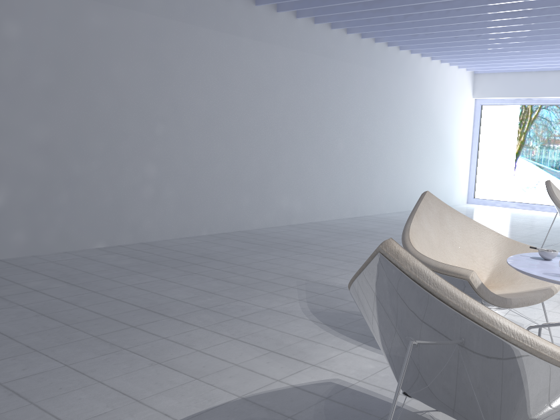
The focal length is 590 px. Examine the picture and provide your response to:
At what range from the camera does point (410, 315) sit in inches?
60.6

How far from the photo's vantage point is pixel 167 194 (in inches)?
229

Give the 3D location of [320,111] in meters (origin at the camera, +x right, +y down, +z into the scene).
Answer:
(0.51, -1.25, 7.52)

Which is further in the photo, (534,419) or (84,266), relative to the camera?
(84,266)

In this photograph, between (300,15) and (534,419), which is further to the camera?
(300,15)

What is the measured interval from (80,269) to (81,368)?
6.52 feet

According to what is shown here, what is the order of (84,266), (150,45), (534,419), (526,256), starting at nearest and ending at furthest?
(534,419), (526,256), (84,266), (150,45)

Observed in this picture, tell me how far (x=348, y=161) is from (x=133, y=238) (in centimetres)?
355

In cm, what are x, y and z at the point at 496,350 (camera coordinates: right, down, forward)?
(52, 34, 141)

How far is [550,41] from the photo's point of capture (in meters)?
7.75

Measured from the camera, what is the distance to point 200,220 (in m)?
6.17

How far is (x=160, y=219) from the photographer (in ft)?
19.0

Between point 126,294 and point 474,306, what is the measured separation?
2.78 metres

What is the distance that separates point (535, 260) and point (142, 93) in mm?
3979

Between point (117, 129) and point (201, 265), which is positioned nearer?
point (201, 265)

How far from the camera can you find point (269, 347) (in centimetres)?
288

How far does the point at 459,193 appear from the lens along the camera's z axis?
1101 cm

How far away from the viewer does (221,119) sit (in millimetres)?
6244

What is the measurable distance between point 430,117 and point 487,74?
190 centimetres

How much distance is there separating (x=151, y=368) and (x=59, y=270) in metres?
2.09

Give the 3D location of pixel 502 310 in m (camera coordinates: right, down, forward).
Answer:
(1.41, 0.64, 3.70)

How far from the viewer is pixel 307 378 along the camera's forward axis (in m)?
2.51

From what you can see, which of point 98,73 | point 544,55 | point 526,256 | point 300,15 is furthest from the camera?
point 544,55
